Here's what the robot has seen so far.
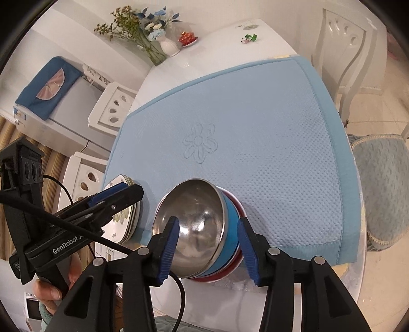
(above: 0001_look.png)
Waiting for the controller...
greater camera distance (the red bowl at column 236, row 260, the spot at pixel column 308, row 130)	spot at pixel column 308, row 130
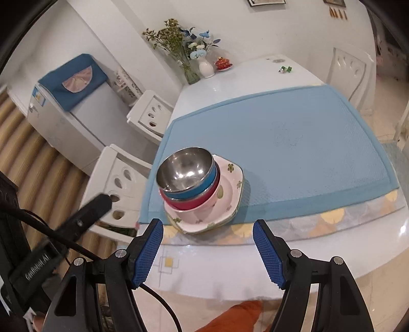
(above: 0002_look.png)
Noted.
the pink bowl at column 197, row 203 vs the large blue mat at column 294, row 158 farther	large blue mat
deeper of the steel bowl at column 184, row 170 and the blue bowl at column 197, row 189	steel bowl
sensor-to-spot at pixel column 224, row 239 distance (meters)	0.319
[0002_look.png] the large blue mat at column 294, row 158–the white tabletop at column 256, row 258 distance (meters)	0.247
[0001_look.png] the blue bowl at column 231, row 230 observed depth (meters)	0.160
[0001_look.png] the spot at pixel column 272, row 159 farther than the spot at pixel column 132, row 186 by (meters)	0.094
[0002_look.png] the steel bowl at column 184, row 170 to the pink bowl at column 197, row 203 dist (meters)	0.082
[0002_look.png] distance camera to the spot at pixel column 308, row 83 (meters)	0.476
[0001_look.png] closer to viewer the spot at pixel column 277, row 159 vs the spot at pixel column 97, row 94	spot at pixel column 277, row 159
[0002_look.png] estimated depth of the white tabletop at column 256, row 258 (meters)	0.273
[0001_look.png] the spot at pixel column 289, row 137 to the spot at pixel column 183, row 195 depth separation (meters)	0.044
